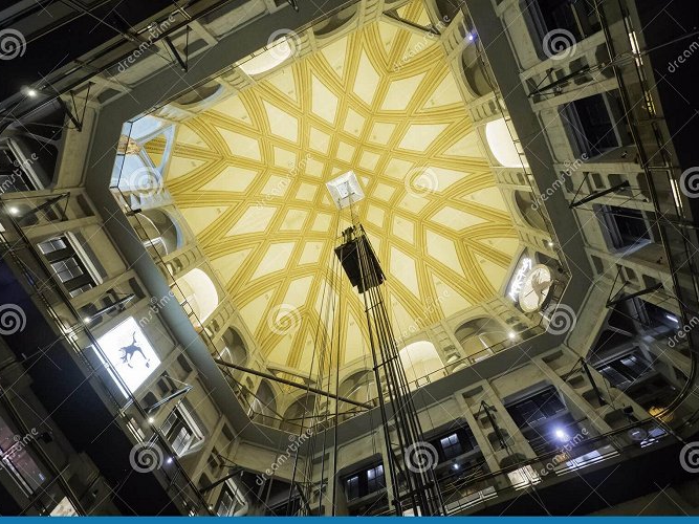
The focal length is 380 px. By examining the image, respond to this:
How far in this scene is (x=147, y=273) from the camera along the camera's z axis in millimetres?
14496

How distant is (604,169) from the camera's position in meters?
11.5

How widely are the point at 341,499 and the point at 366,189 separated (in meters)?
19.4

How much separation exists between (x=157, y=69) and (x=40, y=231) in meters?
5.95

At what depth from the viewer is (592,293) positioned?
14.6 m

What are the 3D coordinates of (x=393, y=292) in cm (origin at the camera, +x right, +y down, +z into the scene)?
(297, 209, 2585)

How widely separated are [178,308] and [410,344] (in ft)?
42.6

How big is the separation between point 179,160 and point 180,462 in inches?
593

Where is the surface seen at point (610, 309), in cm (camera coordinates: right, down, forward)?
(930, 170, 1359)

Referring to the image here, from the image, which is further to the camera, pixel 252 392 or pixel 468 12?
pixel 252 392

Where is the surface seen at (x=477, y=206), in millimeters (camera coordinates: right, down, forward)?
(7933, -3408, 23722)

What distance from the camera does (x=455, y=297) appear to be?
23640 mm

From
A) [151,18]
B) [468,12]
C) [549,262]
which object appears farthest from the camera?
[549,262]

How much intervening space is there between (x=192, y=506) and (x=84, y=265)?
27.7 feet

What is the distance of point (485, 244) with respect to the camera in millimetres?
23545

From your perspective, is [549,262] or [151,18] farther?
[549,262]

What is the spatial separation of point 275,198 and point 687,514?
23.4 metres

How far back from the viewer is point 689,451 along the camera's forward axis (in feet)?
31.1

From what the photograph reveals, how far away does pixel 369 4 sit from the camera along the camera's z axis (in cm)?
1342

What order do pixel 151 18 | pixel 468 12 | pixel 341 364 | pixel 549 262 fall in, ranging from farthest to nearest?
pixel 341 364
pixel 549 262
pixel 468 12
pixel 151 18

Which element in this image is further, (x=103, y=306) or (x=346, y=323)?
(x=346, y=323)

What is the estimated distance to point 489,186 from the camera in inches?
897

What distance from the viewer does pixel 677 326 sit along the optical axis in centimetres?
1202
